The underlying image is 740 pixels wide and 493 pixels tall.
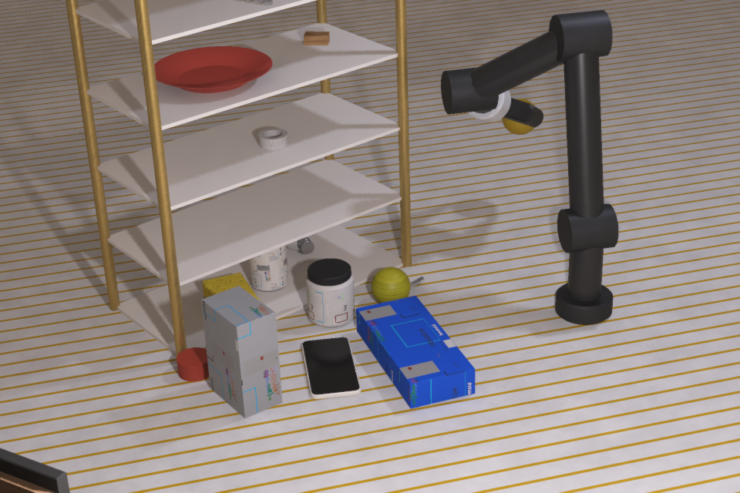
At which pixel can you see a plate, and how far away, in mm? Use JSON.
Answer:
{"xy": [212, 68], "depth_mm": 2160}

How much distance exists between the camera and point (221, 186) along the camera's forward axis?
2082 millimetres

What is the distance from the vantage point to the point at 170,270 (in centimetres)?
205.8

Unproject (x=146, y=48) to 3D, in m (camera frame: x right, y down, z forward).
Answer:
(-0.316, -0.280, 1.891)

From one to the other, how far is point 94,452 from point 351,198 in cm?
66.6

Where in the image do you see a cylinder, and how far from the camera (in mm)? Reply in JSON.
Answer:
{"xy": [193, 364], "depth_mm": 2078}

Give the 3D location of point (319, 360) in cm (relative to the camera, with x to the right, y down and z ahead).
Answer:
(-8.0, 18.1, 211.3)

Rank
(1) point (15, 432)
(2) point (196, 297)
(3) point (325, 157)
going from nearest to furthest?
(1) point (15, 432), (2) point (196, 297), (3) point (325, 157)

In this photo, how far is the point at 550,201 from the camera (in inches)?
102.77

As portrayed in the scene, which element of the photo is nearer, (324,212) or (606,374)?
(606,374)

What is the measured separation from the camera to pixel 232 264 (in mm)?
2142

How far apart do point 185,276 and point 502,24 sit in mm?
1725

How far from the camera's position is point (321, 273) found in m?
2.19

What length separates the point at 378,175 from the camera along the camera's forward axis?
274.4 cm

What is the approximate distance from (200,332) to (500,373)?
19.84 inches

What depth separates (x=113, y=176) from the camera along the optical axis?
2129mm

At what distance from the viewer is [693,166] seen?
2.73m

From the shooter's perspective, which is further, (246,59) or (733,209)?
(733,209)

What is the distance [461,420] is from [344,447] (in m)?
0.18
